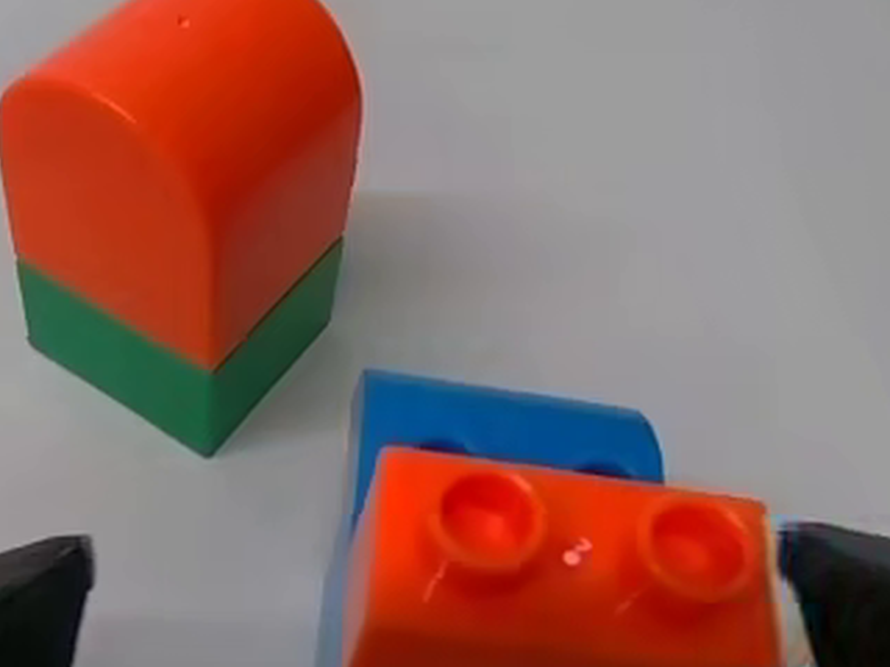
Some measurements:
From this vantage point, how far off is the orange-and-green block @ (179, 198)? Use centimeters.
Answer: 11.8 centimeters
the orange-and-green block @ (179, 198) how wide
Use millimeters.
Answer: 61 millimeters
